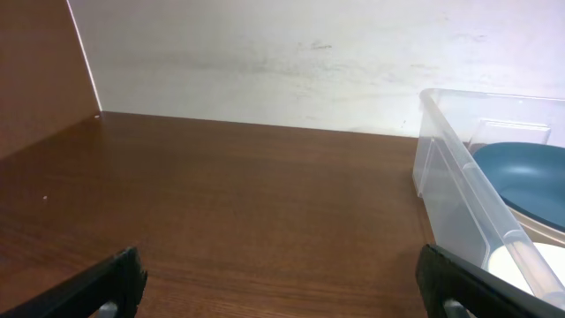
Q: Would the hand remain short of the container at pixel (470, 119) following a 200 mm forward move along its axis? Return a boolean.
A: True
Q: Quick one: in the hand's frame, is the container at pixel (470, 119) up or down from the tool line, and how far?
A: 61 mm down.
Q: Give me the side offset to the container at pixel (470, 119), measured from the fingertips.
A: 279 mm to the right.
